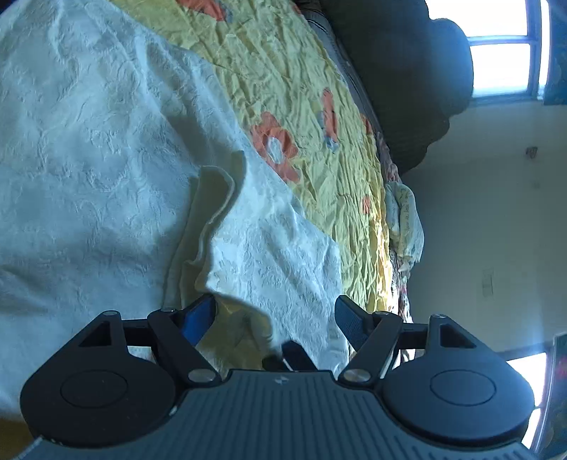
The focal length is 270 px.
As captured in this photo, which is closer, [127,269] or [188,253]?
[127,269]

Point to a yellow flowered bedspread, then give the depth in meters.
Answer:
(312, 106), 0.420 meters

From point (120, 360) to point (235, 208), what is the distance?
0.398 ft

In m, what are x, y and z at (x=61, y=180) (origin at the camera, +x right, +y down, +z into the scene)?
(-0.105, -0.028, 0.092)

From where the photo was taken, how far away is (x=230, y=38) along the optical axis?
24.0 cm

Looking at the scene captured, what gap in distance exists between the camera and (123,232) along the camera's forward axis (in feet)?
0.41

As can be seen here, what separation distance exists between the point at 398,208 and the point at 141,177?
1171 millimetres

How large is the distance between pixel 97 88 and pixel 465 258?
242.0 cm

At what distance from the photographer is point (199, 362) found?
0.215 ft

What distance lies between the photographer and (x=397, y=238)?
3.627ft

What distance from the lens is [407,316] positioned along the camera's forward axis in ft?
3.82

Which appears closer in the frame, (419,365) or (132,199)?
(419,365)

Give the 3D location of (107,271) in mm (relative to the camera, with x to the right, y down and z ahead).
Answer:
(-88, 18, 114)

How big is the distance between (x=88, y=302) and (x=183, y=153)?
0.11m

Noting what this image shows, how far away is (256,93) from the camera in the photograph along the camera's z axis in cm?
27.6

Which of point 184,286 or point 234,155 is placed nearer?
point 184,286

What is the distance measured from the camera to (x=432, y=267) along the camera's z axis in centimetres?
196.9

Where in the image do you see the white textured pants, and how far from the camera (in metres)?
(89, 149), 0.106 metres

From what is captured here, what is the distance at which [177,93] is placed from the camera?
5.96 inches
